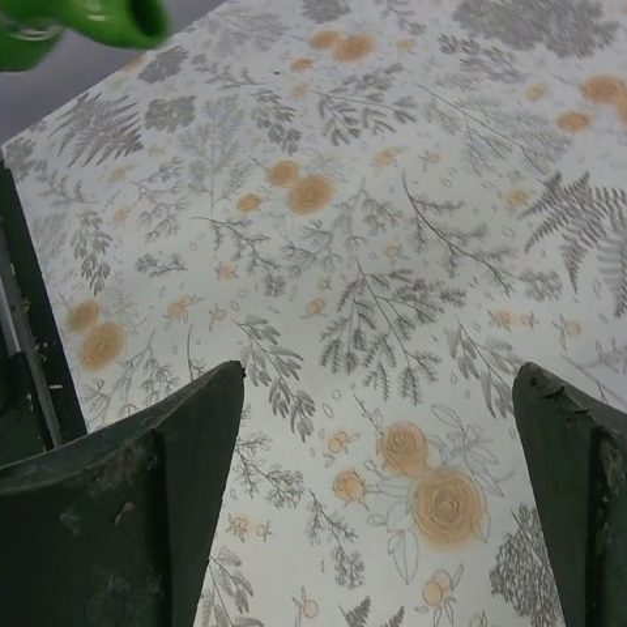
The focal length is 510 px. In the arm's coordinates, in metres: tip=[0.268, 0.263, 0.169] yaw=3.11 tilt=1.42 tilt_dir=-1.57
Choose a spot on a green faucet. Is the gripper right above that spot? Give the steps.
Green faucet: pixel (13, 33)
Where the gripper would land: (446, 488)
Gap right in the image ≈ -0.120 m
Gap up in the image ≈ 0.123 m
Image right, in the arm's axes = (cos(yaw), sin(yaw)) = (cos(3.11), sin(3.11)) = (-1.000, 0.032)
Image up, in the arm's axes = (-sin(yaw), cos(yaw)) = (-0.032, -1.000)
Move = gap right · image right + gap up · image up = -0.120 · (-1.000, 0.032) + 0.123 · (-0.032, -1.000) = (0.116, -0.127) m
New position = tip + move = (0.268, 0.263) + (0.116, -0.127) = (0.384, 0.136) m
Length of the move = √(0.116² + (-0.127)²) = 0.172 m
Lined up (within 0.02 m)? 0.172 ≥ 0.02, so no
